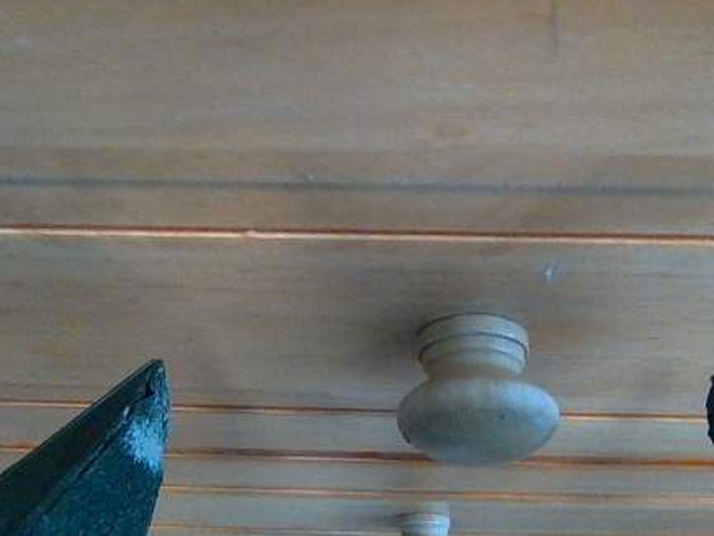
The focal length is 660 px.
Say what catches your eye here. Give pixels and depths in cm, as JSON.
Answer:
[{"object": "knob", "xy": [476, 392], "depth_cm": 9.6}]

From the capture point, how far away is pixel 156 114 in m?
0.069

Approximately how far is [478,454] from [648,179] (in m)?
0.051

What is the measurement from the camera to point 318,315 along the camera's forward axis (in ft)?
0.347

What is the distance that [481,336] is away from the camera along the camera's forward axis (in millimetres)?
103

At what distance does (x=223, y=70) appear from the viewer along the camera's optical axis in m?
0.063

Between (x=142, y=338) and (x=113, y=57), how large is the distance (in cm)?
6.3

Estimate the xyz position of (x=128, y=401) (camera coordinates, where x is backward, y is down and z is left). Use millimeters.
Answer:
(-88, 17, 30)

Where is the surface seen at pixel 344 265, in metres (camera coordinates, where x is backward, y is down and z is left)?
(-0.093, 0.000, 0.002)

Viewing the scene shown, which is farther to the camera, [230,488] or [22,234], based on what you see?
[230,488]

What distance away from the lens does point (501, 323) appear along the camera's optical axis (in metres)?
0.104

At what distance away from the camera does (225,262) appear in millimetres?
94

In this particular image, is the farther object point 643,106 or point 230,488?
point 230,488

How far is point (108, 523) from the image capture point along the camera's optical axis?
0.084 m

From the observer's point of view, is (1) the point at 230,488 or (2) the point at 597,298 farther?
(1) the point at 230,488

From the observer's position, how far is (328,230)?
0.086 meters

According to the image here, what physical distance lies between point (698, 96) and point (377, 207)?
0.122ft

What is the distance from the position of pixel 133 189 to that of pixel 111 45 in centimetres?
2.3
